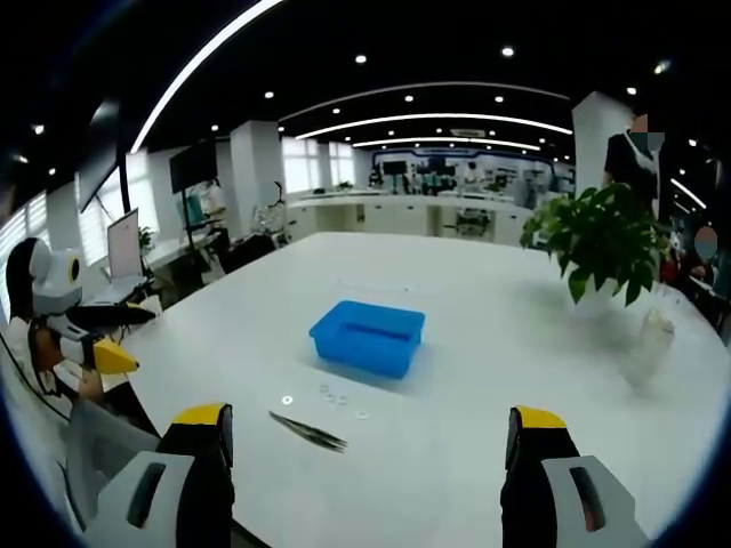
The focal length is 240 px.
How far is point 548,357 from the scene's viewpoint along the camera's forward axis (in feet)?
1.10

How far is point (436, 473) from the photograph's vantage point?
20.5 cm

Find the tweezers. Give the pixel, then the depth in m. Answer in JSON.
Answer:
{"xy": [306, 429], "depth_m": 0.270}

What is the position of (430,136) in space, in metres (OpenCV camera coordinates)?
(1.444, -3.654, 4.675)

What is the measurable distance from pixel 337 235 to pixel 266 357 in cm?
89.1

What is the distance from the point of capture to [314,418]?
28.6 centimetres

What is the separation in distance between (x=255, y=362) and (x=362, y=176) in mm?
6151

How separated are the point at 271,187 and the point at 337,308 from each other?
404.8 cm

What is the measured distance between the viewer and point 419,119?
431.5cm

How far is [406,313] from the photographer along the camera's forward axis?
419 mm

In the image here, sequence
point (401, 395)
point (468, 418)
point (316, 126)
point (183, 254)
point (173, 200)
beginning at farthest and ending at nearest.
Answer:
point (316, 126)
point (173, 200)
point (183, 254)
point (401, 395)
point (468, 418)

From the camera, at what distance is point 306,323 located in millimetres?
496

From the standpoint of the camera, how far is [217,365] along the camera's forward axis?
0.37 metres

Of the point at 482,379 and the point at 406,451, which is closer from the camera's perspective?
the point at 406,451

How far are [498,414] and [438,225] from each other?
10.304 ft

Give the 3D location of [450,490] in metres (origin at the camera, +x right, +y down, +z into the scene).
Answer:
(0.088, 0.211, 0.182)

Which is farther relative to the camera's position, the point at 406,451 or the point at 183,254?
the point at 183,254

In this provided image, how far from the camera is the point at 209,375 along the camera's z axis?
1.152ft
